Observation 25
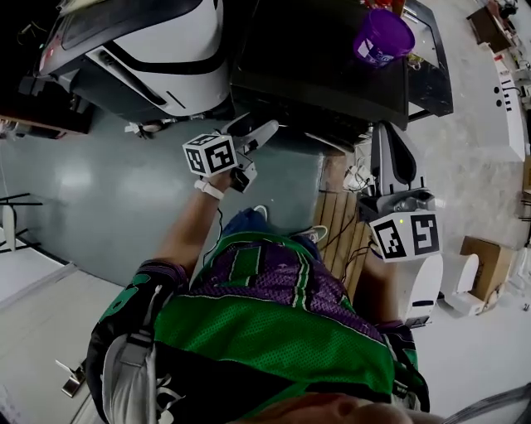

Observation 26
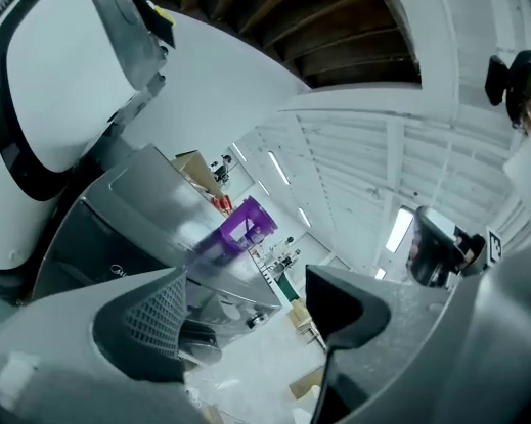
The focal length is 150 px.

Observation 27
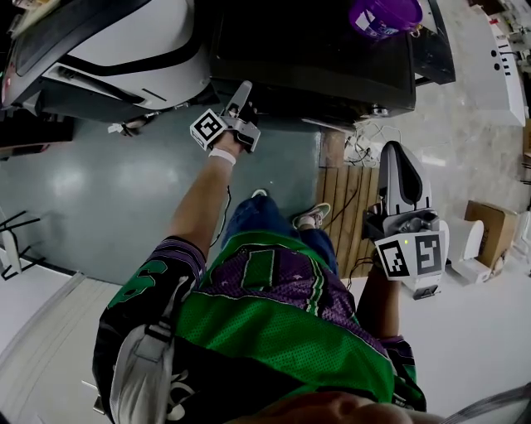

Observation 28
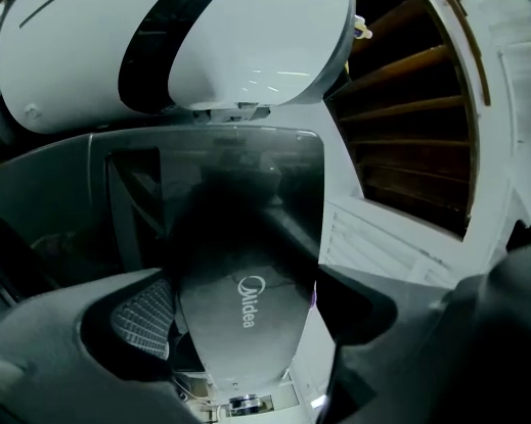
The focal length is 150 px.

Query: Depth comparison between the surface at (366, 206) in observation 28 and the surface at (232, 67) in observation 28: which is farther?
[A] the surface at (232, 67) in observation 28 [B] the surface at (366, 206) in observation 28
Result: [B]
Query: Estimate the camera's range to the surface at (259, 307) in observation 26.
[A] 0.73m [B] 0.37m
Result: [B]
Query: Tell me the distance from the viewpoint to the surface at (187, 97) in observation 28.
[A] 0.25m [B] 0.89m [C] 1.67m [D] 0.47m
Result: [A]
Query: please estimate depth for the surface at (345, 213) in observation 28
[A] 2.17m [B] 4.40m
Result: [A]
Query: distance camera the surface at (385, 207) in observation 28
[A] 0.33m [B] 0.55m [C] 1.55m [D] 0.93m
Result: [C]
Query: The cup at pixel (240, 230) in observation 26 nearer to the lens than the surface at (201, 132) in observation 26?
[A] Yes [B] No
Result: [A]
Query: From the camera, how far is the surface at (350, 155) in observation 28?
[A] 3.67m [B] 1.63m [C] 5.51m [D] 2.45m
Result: [B]
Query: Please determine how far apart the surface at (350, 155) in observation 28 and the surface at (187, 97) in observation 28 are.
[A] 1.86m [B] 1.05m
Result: [A]
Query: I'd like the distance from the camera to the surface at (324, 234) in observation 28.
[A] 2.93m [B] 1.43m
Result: [A]
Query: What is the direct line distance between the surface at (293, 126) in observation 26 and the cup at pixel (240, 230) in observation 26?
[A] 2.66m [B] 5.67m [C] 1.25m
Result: [A]
